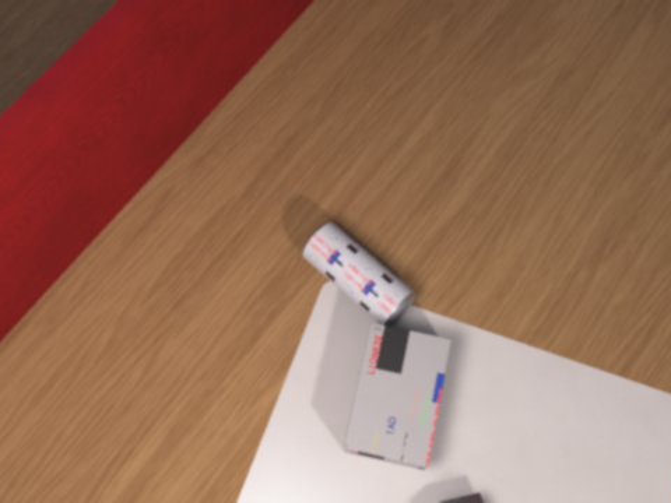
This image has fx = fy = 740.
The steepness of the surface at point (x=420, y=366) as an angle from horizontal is 0°.
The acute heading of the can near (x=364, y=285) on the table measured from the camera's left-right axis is 43°.
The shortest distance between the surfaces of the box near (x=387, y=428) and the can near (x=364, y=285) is 5 millimeters.
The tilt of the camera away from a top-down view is 19°.
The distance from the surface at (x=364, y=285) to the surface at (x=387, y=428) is 157 millimeters.
